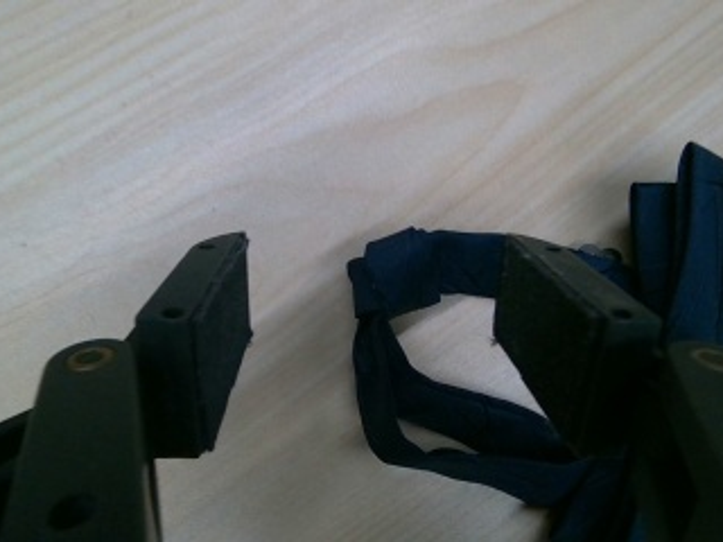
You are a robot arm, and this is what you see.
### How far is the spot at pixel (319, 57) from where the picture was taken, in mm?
I'd estimate 143 mm.

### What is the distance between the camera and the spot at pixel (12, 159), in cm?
Roughly 13.0 cm from the viewpoint.

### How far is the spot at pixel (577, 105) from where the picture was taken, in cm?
Maybe 15.0 cm.

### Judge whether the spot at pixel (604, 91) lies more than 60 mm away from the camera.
yes

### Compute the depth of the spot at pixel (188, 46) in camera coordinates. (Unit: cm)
Around 13.9 cm.

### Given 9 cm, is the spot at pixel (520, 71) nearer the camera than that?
no

